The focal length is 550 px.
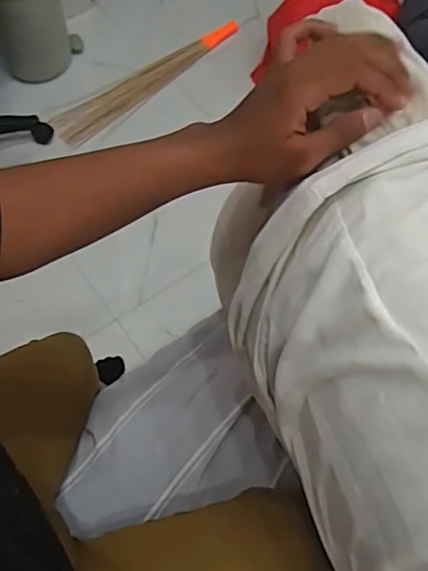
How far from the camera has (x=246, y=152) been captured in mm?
395

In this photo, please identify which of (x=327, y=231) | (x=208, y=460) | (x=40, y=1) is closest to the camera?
(x=327, y=231)

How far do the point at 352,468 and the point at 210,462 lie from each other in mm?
321

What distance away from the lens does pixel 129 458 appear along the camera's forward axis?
0.651 metres

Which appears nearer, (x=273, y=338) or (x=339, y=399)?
(x=339, y=399)

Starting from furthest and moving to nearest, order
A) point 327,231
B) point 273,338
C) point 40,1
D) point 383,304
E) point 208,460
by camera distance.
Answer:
point 40,1 > point 208,460 > point 273,338 > point 327,231 > point 383,304

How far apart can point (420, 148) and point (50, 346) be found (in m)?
0.572

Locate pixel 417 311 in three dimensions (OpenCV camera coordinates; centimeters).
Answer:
(11.4, 1.5, 33.1)

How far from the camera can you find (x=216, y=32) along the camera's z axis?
1.841 m

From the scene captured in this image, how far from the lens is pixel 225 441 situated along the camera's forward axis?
66.1cm

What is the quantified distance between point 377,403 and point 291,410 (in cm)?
9.1

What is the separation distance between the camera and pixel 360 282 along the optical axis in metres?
0.350

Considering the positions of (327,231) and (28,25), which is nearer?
(327,231)

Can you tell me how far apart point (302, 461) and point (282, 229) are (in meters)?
0.185

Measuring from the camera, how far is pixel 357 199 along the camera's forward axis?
37.6cm

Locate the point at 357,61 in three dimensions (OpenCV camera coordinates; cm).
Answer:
(9.2, -14.5, 37.1)

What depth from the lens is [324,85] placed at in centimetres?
36.8

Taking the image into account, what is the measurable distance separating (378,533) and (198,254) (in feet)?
3.652

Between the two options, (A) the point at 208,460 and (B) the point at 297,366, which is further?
(A) the point at 208,460

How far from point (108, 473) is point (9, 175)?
0.400 m

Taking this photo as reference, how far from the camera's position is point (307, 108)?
1.231 ft

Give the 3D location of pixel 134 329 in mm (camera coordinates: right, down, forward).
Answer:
(-201, 110, 1364)

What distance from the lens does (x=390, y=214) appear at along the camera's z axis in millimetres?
358
